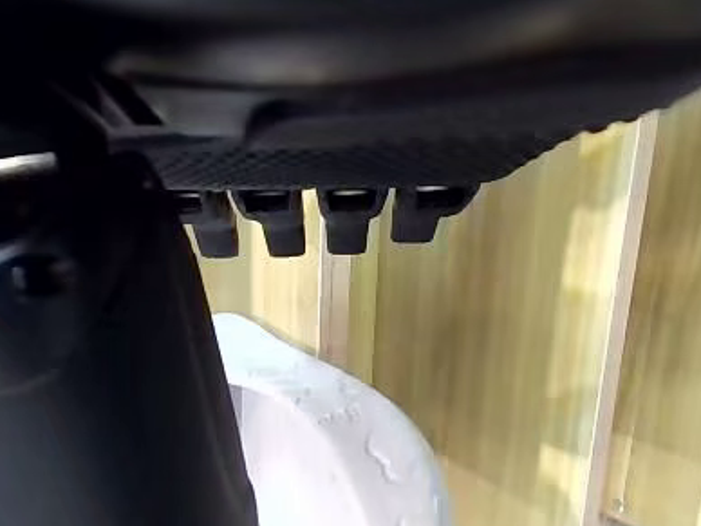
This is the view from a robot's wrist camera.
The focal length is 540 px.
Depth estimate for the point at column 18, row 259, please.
Maybe 0.045 m.
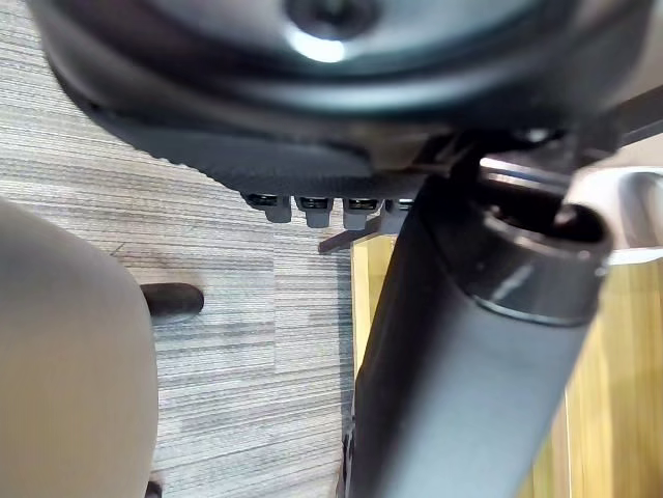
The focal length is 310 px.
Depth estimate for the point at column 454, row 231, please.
Maybe 0.042 m.
